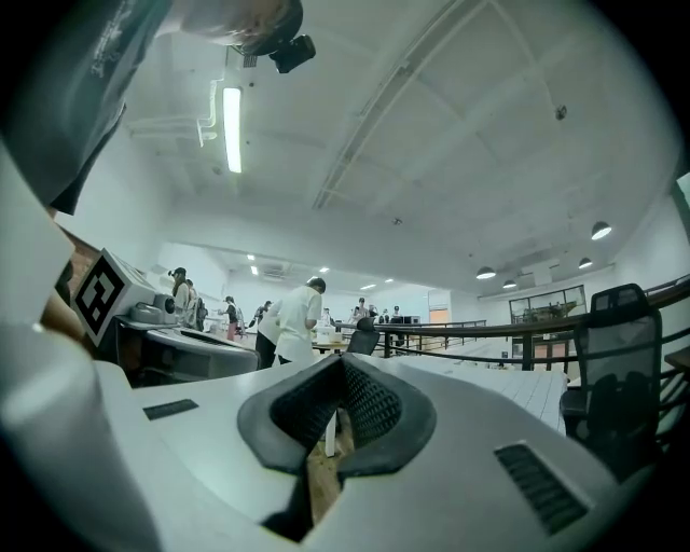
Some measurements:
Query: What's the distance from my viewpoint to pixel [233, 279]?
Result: 5.22 m.
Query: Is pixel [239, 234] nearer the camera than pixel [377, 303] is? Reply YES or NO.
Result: YES.
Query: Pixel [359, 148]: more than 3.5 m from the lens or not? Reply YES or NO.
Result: NO.
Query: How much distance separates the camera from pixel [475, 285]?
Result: 5.17 m.
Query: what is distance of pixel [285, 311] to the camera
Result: 1.34 m.
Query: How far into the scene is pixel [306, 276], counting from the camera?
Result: 5.70 m.
